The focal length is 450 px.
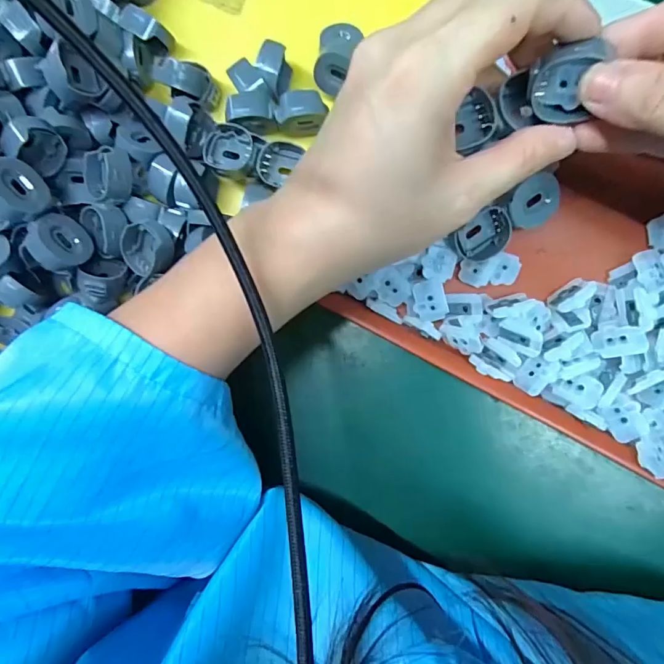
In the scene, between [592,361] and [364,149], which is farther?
[592,361]

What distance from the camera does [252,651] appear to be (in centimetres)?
16.4

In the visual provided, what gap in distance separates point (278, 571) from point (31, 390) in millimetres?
122

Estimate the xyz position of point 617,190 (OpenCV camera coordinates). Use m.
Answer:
(0.146, -0.072, 0.227)

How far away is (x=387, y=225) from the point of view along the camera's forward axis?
159mm

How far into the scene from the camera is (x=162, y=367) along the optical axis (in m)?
0.174

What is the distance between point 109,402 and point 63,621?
0.079 metres

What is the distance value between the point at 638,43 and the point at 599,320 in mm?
122

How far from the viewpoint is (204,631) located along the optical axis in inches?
6.06

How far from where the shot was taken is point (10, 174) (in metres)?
0.214

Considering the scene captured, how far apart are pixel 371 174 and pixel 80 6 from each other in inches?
7.82

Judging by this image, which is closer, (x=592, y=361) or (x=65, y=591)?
(x=65, y=591)

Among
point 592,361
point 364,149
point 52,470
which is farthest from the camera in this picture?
point 592,361

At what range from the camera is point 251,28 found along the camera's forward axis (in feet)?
0.868

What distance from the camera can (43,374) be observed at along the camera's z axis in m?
0.173

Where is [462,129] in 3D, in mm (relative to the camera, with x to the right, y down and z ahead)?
(54, -83, 183)

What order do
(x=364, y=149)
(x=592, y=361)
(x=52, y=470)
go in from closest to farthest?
(x=364, y=149) < (x=52, y=470) < (x=592, y=361)

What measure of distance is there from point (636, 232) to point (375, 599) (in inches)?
8.48

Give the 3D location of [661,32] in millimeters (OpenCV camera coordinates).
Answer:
(115, -104, 155)

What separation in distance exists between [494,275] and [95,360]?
19.1 cm

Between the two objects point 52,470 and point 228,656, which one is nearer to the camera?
point 228,656

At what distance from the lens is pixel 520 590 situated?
0.207m

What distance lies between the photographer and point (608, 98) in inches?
6.07
